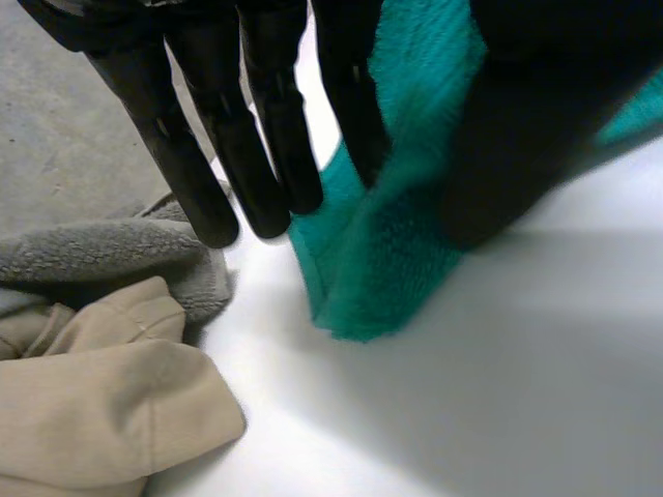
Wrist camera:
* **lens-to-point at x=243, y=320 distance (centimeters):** 20.6
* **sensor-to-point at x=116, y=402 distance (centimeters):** 14.3
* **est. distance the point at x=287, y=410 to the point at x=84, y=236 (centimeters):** 13.0
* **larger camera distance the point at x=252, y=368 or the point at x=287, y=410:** point at x=252, y=368
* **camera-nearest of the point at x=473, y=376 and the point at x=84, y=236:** point at x=473, y=376
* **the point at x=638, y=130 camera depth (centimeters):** 10.9
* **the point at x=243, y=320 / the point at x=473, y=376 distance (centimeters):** 13.1
